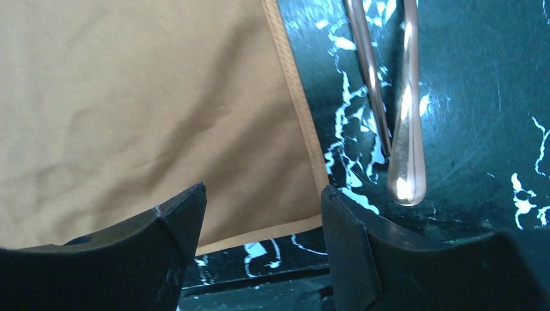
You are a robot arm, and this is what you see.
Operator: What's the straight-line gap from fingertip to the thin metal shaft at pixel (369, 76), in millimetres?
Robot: 85 millimetres.
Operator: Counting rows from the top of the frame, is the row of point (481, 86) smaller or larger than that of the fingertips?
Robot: Smaller.
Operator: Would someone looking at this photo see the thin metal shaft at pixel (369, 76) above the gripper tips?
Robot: Yes.
